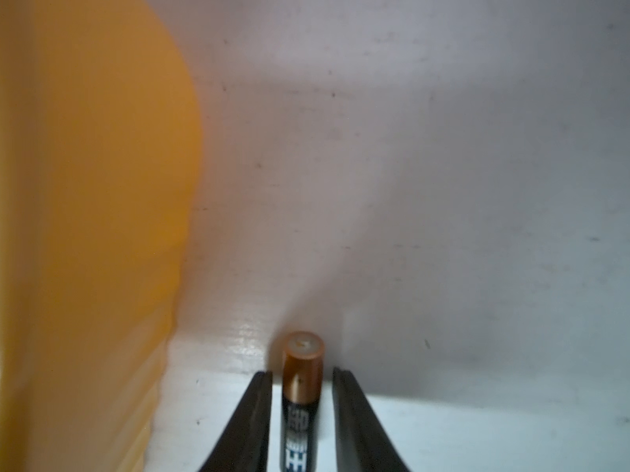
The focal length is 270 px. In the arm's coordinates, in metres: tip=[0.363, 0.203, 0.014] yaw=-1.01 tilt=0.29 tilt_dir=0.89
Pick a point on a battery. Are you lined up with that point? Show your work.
Battery: pixel (301, 392)
Spot straight below the gripper: (299, 385)
Error right in the picture: about 0.001 m
Error up in the picture: about 0.005 m, after correcting for the viewing angle (in raw pixels, the point is below the landing spot)
Picture right, in the arm's axes = (cos(yaw), sin(yaw)) = (cos(-1.01), sin(-1.01)) = (0.532, -0.847)
Picture up, in the arm's axes = (-sin(yaw), cos(yaw)) = (0.847, 0.532)
Move = error right * picture right + error up * picture up = 0.001 * (0.532, -0.847) + 0.005 * (0.847, 0.532) = (0.005, 0.002) m
Goal = tip + move = (0.363, 0.203) + (0.005, 0.002) = (0.368, 0.205) m
Distance to move = sqrt(0.005^2 + 0.002^2) = 0.005 m
Lined up (within 0.02 m)? 0.005 < 0.02, so yes
